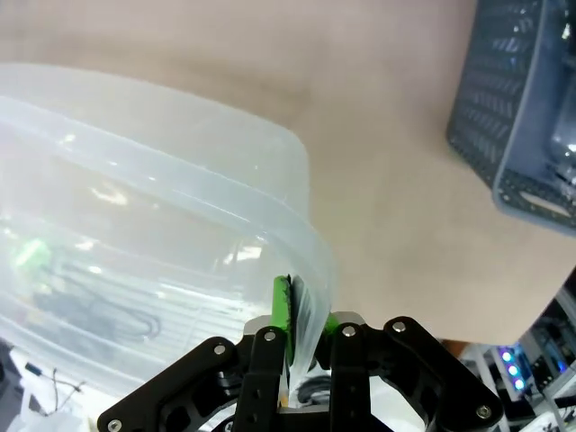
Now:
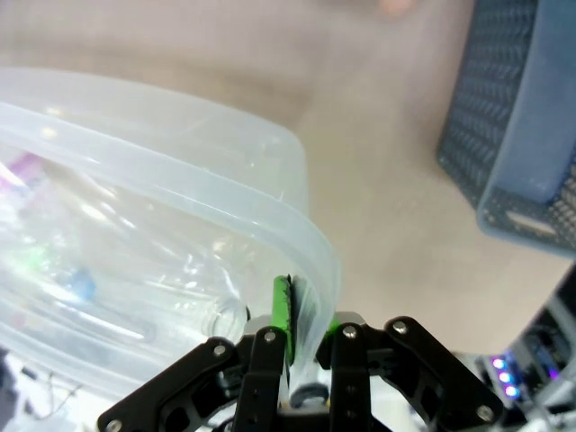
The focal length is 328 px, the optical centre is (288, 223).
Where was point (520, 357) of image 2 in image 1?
[529, 350]
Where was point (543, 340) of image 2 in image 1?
[551, 333]
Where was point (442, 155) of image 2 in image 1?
[453, 135]
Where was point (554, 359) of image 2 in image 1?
[563, 353]
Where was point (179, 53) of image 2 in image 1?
[180, 34]
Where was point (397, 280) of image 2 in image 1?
[408, 267]
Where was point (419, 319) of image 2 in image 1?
[431, 307]
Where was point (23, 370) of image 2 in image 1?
[27, 366]
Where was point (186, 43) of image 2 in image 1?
[188, 23]
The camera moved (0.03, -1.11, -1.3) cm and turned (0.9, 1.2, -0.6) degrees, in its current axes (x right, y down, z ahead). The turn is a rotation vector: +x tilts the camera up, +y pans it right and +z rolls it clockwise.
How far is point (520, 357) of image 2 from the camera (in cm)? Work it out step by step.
In image 1: (529, 350)
Lens distortion: too large to triangulate
Depth ≈ 115.3 cm
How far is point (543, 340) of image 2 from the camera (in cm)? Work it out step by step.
In image 1: (551, 333)
Lens distortion: too large to triangulate
Depth ≈ 148.8 cm
